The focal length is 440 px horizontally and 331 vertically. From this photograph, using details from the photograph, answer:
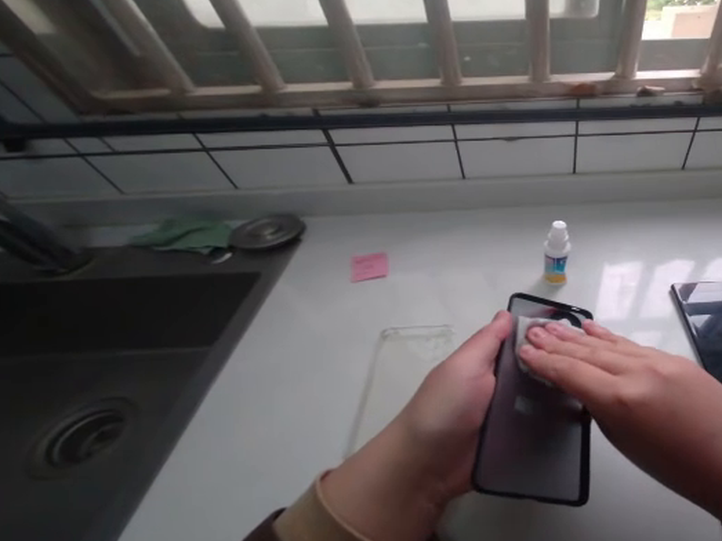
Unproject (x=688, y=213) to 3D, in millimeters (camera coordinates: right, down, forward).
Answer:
(400, -85, 457)

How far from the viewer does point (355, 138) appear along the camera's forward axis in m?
0.55

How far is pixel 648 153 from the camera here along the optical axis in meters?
0.46

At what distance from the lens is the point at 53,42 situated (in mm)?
555

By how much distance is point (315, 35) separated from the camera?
46.3cm

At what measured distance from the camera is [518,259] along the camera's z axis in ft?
2.36

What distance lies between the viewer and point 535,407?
306 millimetres

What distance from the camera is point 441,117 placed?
494mm

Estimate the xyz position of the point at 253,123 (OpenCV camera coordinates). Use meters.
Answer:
(-0.121, -0.232, 0.573)

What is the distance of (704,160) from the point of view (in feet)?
1.46

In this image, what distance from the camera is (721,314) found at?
1.186ft
